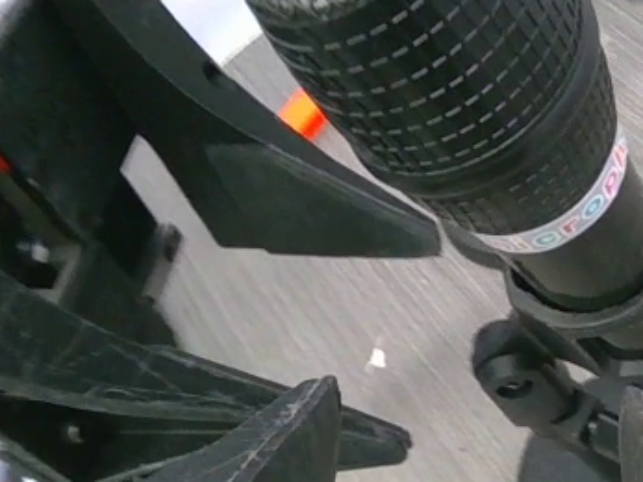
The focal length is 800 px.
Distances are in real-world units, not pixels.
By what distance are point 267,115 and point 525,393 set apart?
4.27 inches

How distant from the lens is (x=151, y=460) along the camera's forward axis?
0.691ft

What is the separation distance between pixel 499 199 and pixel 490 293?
1.071ft

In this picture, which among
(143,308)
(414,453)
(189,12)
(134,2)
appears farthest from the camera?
(189,12)

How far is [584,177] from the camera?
130mm

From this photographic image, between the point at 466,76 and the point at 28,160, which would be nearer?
the point at 466,76

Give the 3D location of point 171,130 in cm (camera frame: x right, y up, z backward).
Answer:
(-4.0, 3.0, -23.9)

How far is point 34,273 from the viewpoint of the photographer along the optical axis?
22.5cm

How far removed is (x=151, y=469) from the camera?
0.209 metres

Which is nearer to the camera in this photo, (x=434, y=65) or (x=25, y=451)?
(x=434, y=65)

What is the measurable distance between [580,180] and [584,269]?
0.102 feet

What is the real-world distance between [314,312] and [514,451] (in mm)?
163

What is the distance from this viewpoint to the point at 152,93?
9.06 inches

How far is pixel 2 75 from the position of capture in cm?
20.3

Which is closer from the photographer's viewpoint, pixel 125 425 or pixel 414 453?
pixel 125 425

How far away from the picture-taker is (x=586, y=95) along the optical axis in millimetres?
119

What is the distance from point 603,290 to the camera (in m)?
0.162

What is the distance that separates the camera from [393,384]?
451 mm

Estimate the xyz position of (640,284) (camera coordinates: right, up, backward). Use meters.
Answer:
(0.068, -0.009, -0.164)

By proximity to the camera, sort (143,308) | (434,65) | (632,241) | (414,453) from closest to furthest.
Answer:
(434,65)
(632,241)
(143,308)
(414,453)

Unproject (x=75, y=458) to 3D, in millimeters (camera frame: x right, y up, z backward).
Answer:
(-58, -53, -205)

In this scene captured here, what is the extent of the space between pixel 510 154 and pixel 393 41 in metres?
0.027

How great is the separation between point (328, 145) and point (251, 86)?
11.0cm
